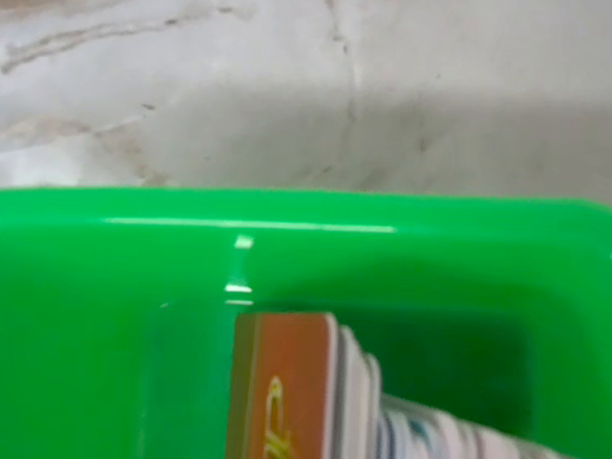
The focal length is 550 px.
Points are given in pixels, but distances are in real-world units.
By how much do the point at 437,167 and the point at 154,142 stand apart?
0.06 m

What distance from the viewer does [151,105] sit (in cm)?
12.7

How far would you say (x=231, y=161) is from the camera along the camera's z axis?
0.392 ft

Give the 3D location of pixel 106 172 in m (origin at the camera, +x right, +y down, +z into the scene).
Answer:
(-0.041, -0.011, 0.127)

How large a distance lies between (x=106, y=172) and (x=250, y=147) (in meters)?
0.03

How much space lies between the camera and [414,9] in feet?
0.38

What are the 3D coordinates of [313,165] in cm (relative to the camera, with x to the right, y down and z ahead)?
(0.2, -1.2, 11.4)

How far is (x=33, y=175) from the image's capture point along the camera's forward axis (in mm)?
132

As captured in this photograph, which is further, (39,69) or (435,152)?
(39,69)

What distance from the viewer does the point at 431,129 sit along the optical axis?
109 millimetres

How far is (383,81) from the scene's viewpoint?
0.11 metres

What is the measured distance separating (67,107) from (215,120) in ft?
0.11

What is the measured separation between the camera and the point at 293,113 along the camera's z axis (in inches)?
4.63

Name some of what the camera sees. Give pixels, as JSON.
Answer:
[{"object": "small green tray", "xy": [40, 397]}]

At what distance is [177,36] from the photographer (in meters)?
0.13

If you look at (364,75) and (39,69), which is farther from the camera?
(39,69)
